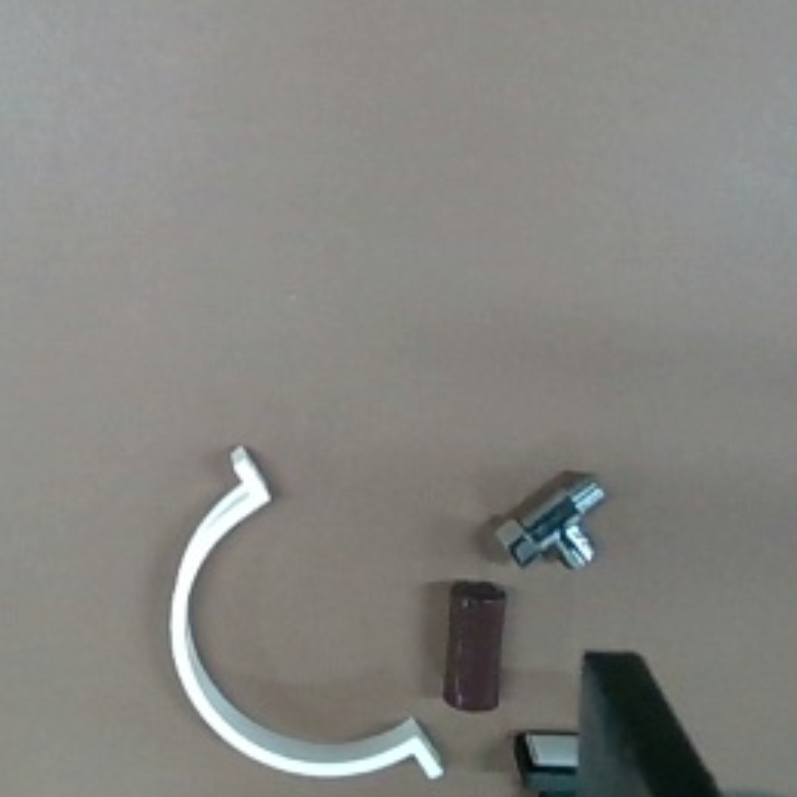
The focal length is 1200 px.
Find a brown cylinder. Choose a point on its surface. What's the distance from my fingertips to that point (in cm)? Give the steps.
Where the fingertips would meet: at (230, 719), depth ≈ 16.4 cm
Brown cylinder: at (475, 607), depth ≈ 61.4 cm
Ahead = object depth − fingertip depth = 61.4 − 16.4 = 45.0 cm
Right of the fingertips ≈ 9.8 cm
Down from the fingertips ≈ 11.3 cm
Total distance = √(ahead² + right² + down²) = √(45.0² + 9.8² + 11.3²) = 47.4 cm
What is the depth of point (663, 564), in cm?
63.9
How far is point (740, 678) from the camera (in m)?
0.645
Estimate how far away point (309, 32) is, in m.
0.614
